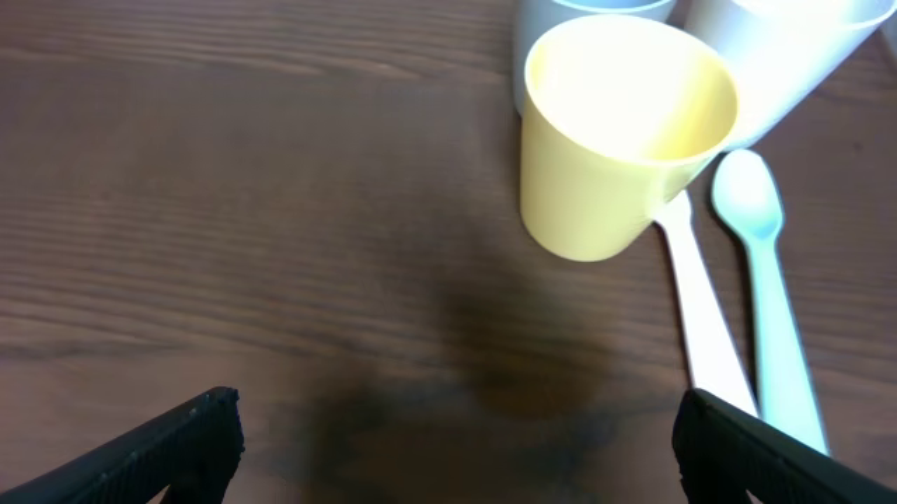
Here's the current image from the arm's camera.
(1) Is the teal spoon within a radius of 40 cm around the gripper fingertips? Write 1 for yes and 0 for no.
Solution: 1
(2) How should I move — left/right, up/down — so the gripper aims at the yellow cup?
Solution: Approximately 8.1 cm to the right and 4.2 cm up.
